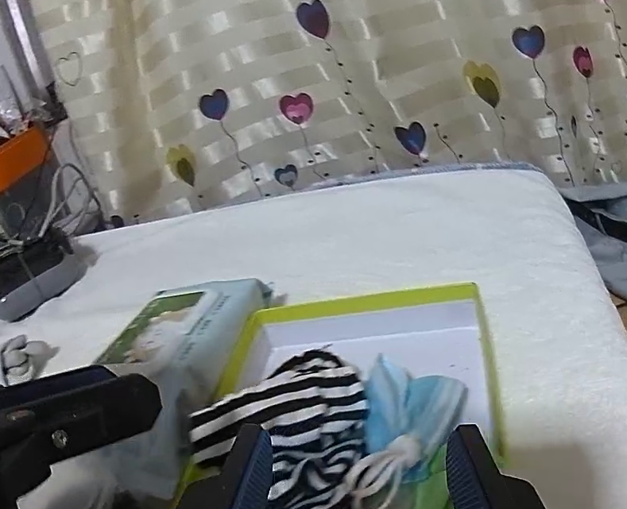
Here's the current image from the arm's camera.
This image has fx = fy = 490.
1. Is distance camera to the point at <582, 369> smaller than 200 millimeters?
no
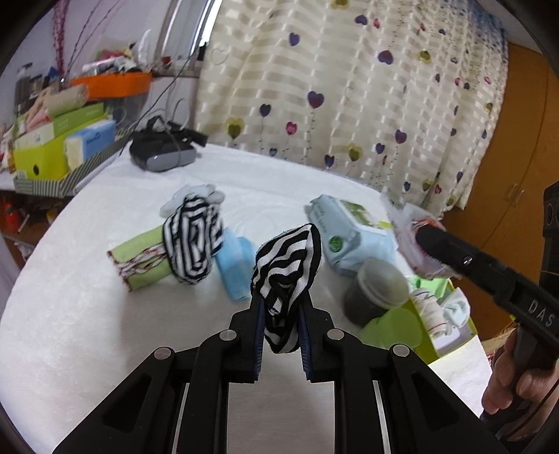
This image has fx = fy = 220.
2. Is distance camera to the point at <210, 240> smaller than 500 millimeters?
yes
